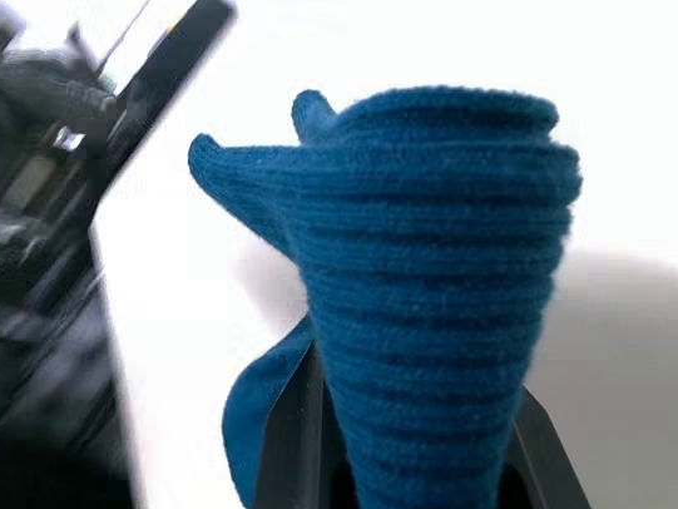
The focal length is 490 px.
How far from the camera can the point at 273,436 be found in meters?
0.064

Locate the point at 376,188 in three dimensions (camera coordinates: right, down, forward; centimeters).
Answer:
(0.4, -0.7, 5.2)

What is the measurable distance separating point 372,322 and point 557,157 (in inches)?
1.07

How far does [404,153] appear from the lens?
1.95 inches

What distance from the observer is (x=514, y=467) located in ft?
0.204

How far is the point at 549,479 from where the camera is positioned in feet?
0.202

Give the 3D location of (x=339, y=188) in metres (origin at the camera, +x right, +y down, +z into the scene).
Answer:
(0.000, -0.007, 0.054)

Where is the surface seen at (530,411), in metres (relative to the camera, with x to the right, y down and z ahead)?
(0.028, 0.023, 0.071)

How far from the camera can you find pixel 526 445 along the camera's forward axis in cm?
6.5

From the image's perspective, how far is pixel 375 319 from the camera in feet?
0.180

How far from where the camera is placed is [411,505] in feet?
0.178

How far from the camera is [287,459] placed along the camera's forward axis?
0.199 feet

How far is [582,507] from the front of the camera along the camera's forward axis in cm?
5.9
